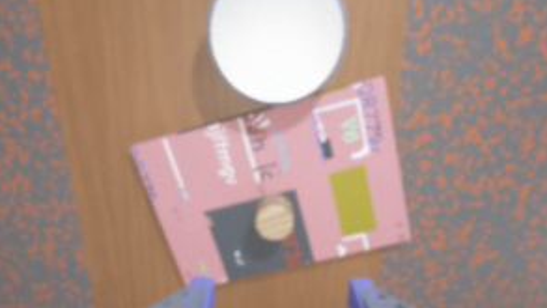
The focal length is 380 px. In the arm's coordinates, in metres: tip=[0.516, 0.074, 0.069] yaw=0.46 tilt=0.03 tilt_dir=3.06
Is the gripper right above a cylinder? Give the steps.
Cylinder: at (273, 217)
Where the gripper would land: (279, 221)
Offset right in the picture ≈ -0.004 m
Offset up in the picture ≈ 0.003 m
Picture right, in the arm's axes = (cos(yaw), sin(yaw)) = (cos(0.46), sin(0.46)) = (0.896, 0.444)
Picture up, in the arm's axes = (-sin(yaw), cos(yaw)) = (-0.444, 0.896)
Move = offset right × picture right + offset up × picture up = -0.004 × (0.896, 0.444) + 0.003 × (-0.444, 0.896) = (-0.005, 0.001) m
New position = tip + move = (0.516, 0.074) + (-0.005, 0.001) = (0.511, 0.075) m
Length of the move = √((-0.005)² + 0.001²) = 0.005 m
Lined up (within 0.02 m)? 0.005 < 0.02, so yes
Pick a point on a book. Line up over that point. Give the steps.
Book: at (292, 161)
Where the gripper would land: (279, 221)
Offset right in the picture ≈ 0.008 m
Offset up in the picture ≈ 0.037 m
Picture right, in the arm's axes = (cos(yaw), sin(yaw)) = (cos(0.46), sin(0.46)) = (0.896, 0.444)
Picture up, in the arm's axes = (-sin(yaw), cos(yaw)) = (-0.444, 0.896)
Move = offset right × picture right + offset up × picture up = 0.008 × (0.896, 0.444) + 0.037 × (-0.444, 0.896) = (-0.009, 0.037) m
New position = tip + move = (0.516, 0.074) + (-0.009, 0.037) = (0.507, 0.111) m
Length of the move = √((-0.009)² + 0.037²) = 0.038 m
Lined up to begin with (within 0.02 m)? 0.038 ≥ 0.02, so no
